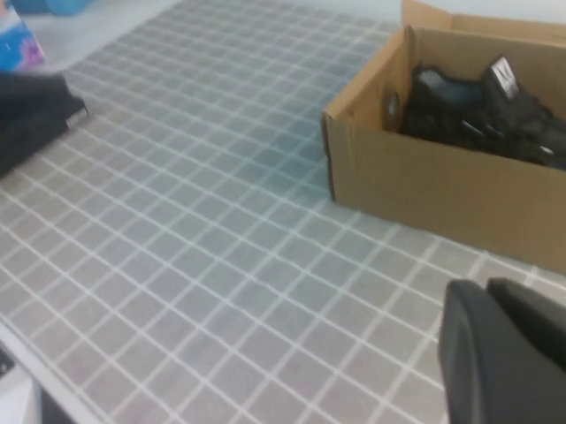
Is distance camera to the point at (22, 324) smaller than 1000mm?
Yep
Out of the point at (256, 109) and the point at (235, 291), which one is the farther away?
The point at (256, 109)
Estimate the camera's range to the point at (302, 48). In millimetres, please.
Approx. 950mm
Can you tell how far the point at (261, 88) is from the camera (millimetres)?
Approx. 868mm
